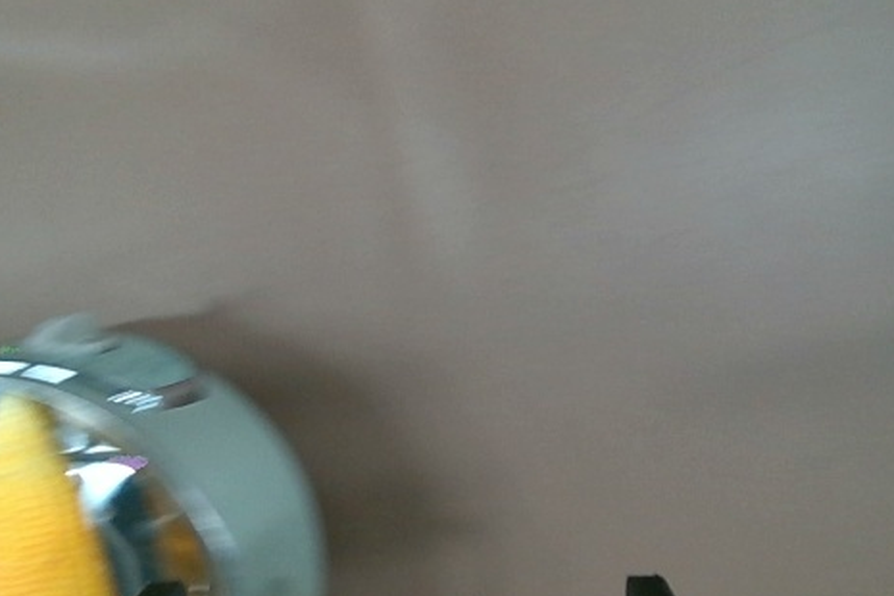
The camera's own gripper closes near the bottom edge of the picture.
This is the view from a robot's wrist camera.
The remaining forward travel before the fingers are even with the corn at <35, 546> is 120mm.
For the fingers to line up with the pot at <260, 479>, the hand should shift 88mm to the left.
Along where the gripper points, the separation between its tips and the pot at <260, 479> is 210mm.
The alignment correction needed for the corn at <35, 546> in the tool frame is 153mm to the left and 43mm down.
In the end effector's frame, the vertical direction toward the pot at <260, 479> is down.
